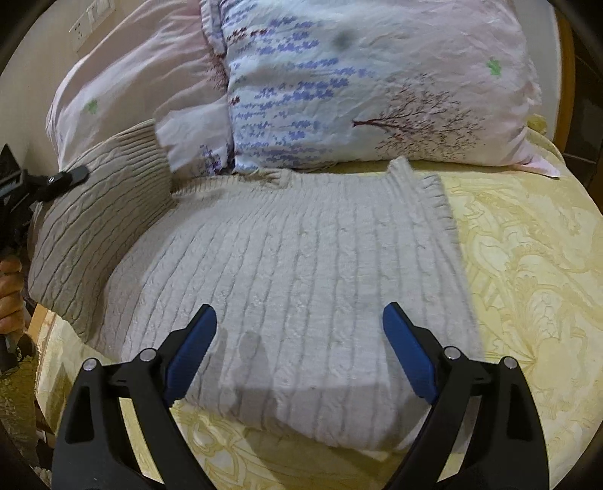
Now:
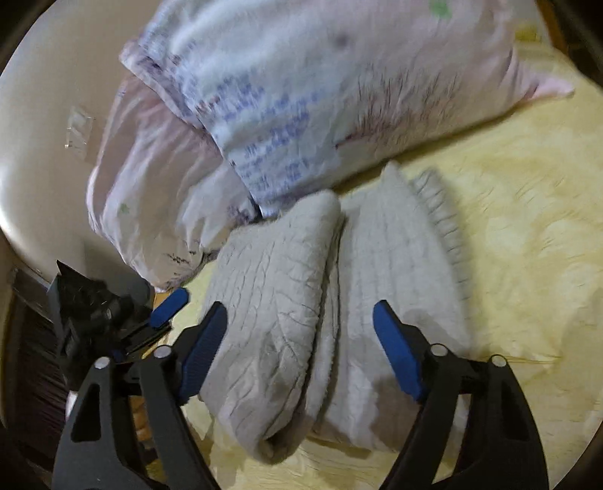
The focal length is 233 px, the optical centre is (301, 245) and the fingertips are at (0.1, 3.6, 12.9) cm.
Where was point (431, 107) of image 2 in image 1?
[451, 131]
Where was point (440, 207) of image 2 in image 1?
[443, 207]
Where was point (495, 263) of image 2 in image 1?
[481, 271]
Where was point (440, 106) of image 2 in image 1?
[458, 134]
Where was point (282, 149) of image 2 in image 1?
[300, 104]
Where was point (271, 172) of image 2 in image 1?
[275, 122]
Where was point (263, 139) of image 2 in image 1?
[286, 87]
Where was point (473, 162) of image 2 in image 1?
[467, 190]
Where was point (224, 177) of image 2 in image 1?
[214, 112]
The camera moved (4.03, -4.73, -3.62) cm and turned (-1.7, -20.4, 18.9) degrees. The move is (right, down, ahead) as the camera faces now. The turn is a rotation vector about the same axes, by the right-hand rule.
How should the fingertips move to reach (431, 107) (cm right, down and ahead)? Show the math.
Same point in image 1: (451, 131)
Lens distortion: too large to triangulate
Depth by eye ≈ 15.1 cm
Right of the camera ≈ 11.3 cm
Down from the camera ≈ -11.9 cm
From the fingertips = (right, down, depth) − fingertips = (11.3, -11.9, 15.1) − (0.1, 3.6, 12.9) = (11.2, -15.5, 2.2) cm
Would the fingertips close on that exact spot? no
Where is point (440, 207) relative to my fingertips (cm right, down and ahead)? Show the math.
Same point in image 1: (443, 207)
Lens distortion: too large to triangulate
Depth by eye ≈ 13.8 cm
Right of the camera ≈ 9.6 cm
Down from the camera ≈ -2.6 cm
From the fingertips = (right, down, depth) − fingertips = (9.6, -2.6, 13.8) − (0.1, 3.6, 12.9) = (9.5, -6.2, 0.9) cm
Would the fingertips close on that exact spot? no
